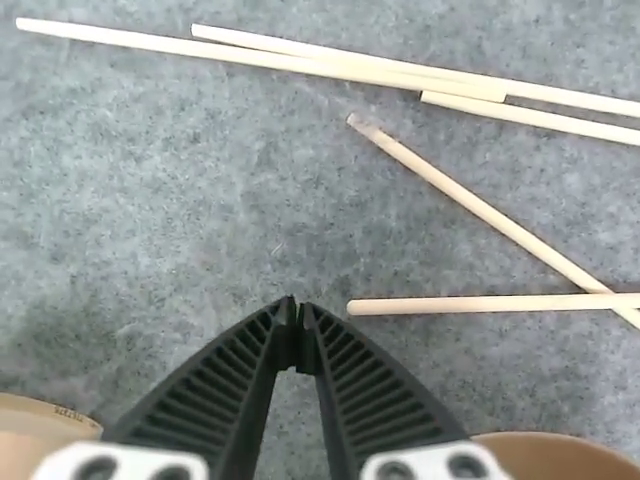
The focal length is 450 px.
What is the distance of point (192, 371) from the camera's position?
0.316 ft

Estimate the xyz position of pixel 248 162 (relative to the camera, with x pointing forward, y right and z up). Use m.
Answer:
(0.177, -0.032, 0.031)

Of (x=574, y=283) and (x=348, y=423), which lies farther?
(x=574, y=283)

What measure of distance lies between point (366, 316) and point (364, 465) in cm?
9.5

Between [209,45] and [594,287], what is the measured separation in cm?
17.8

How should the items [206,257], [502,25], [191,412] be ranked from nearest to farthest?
[191,412] < [206,257] < [502,25]

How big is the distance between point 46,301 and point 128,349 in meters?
0.035

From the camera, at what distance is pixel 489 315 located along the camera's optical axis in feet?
0.561

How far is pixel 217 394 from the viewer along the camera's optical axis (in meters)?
0.090

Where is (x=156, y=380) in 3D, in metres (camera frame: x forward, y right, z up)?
(0.161, -0.062, -0.050)

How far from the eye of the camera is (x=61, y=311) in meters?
0.165

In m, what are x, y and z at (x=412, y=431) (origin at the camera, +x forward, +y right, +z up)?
(0.081, 0.015, -0.034)

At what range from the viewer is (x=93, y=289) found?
0.547 ft

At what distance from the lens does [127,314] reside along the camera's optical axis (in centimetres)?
16.5

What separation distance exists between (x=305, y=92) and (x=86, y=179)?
92 millimetres

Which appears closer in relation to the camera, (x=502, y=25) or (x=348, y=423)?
(x=348, y=423)

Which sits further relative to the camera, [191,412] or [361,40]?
[361,40]

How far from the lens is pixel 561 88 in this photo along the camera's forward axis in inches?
7.40

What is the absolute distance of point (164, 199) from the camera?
174 millimetres

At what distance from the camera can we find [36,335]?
163 mm

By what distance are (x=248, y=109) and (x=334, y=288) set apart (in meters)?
0.079

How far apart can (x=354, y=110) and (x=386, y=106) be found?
0.043 ft

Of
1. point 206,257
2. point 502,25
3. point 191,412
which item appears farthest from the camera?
point 502,25
